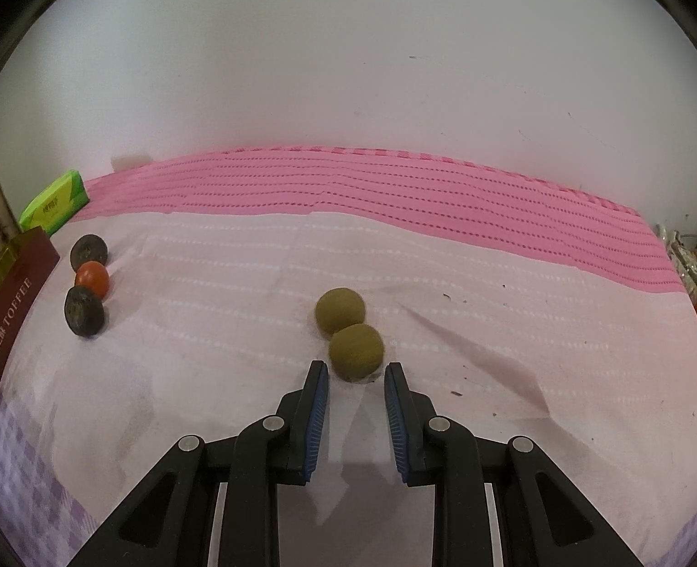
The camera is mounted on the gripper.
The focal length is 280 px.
Of the two, the spot at pixel (356,230) and the spot at pixel (420,76), the farther is the spot at pixel (420,76).
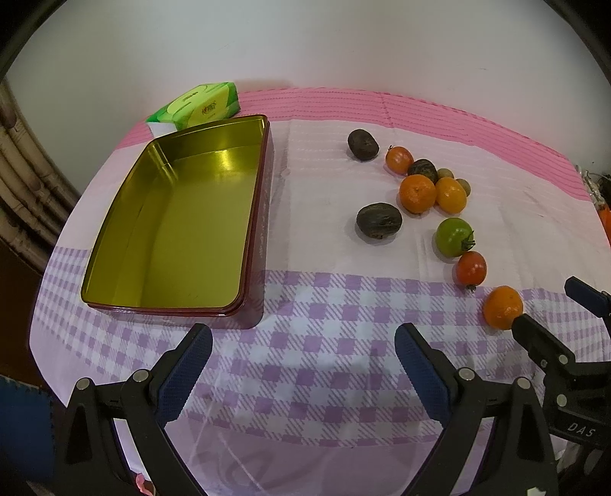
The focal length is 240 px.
Of the two, the spot at pixel (432,219) and the spot at pixel (278,348), the farther is the spot at pixel (432,219).
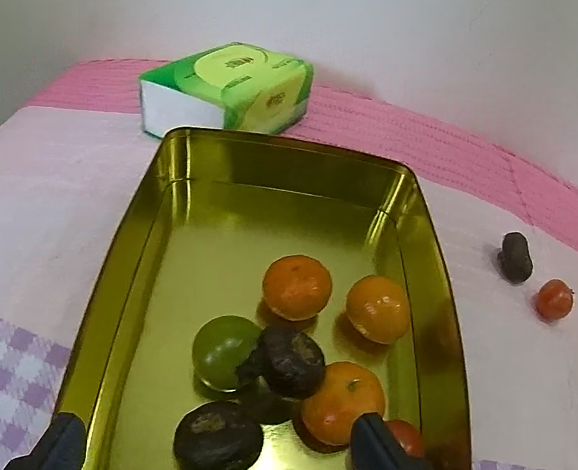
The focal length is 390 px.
Of the two, the spot at pixel (136,347) and the spot at pixel (453,55), the farther is the spot at pixel (453,55).
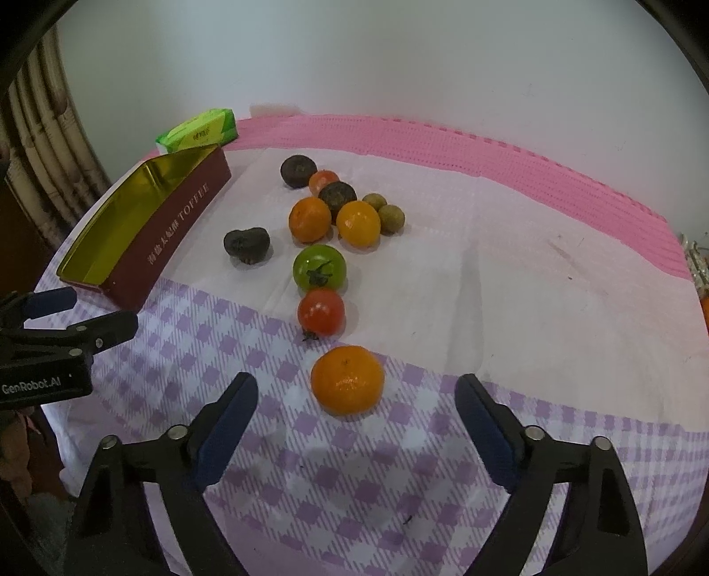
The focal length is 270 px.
Of the two, the spot at pixel (566,393) and the spot at pixel (286,110), the farther is the spot at pixel (286,110).
